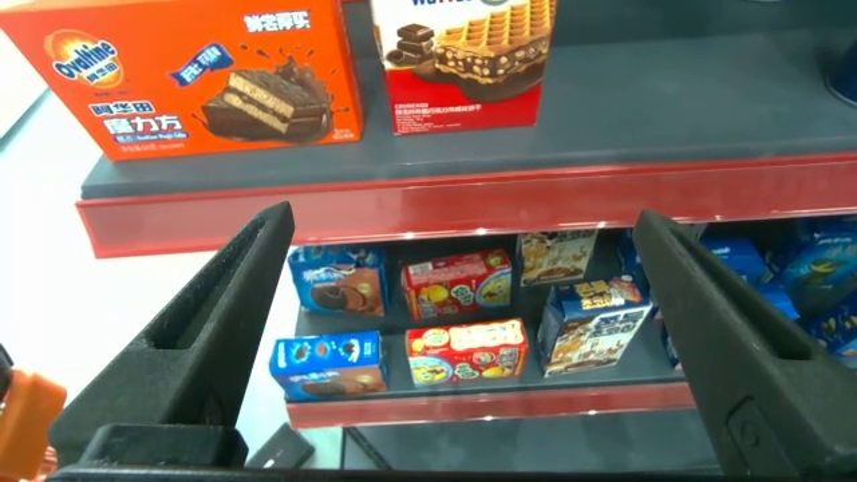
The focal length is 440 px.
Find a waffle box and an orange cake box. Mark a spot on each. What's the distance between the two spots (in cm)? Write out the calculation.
Waffle box: at (462, 47), depth ≈ 23.3 cm
Orange cake box: at (185, 78), depth ≈ 23.3 cm
Offset across the image ≈ 14.9 cm
Depth offset = 23.3 - 23.3 = 0.0 cm
Straight-line distance = sqrt(offset across the image^2 + depth offset^2) = sqrt(14.9^2 + 0.0^2) = 14.9 cm
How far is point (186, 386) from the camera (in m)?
0.073
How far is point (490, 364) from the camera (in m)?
0.540
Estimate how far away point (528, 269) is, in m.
0.625
